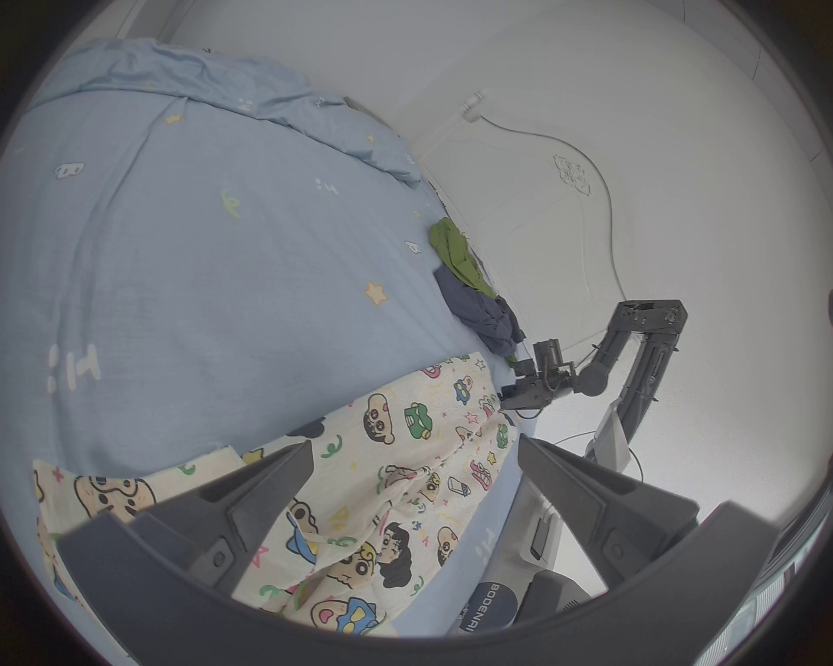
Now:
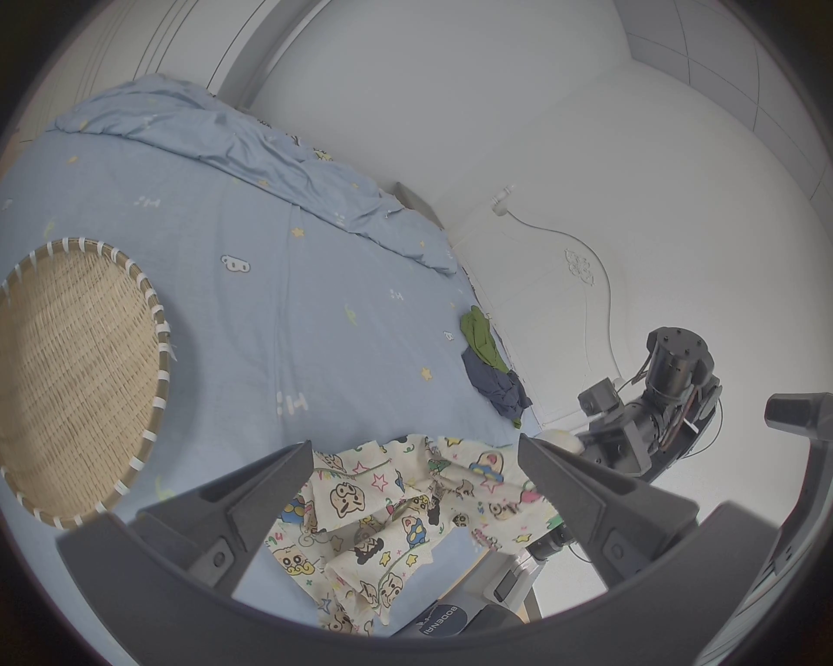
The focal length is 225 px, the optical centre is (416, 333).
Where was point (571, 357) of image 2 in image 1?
[568, 280]
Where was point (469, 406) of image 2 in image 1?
[451, 343]
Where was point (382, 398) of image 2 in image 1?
[276, 337]
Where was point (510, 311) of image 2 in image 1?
[491, 229]
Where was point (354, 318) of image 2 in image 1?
[235, 206]
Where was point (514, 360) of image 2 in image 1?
[500, 290]
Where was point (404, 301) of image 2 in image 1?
[338, 195]
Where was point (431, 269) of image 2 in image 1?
[386, 173]
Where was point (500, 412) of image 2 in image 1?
[491, 348]
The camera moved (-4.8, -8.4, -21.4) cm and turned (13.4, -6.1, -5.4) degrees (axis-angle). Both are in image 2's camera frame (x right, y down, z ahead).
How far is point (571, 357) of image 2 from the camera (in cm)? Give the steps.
Same point in image 1: (568, 280)
Lens distortion: too large to triangulate
Depth by eye ~ 93.7 cm
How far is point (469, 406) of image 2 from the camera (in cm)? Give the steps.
Same point in image 1: (451, 343)
Lens distortion: small
Corrected for the turn = (451, 343) rotated by (-13.4, 6.1, 5.4) degrees = (474, 403)
Disparity in x = 474 - 469 = 5 px, too small to triangulate
Depth by eye ~ 61.4 cm
